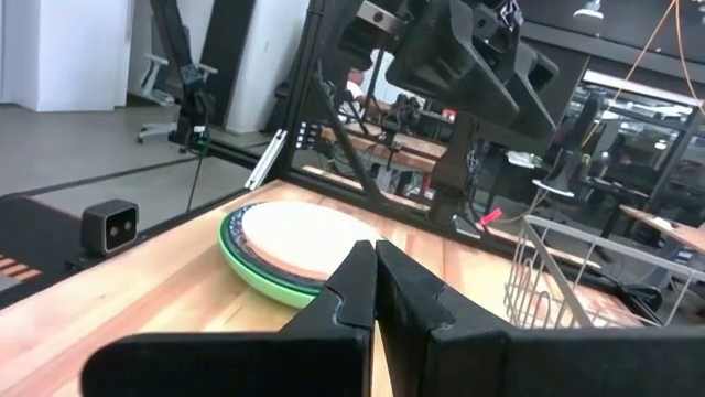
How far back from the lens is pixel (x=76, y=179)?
90.3 in

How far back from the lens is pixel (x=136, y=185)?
97.2 in

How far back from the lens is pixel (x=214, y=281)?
15.4 in

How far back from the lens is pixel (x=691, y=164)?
130.8 in

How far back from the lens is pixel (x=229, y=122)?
151.2 in

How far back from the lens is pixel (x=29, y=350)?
10.2 in

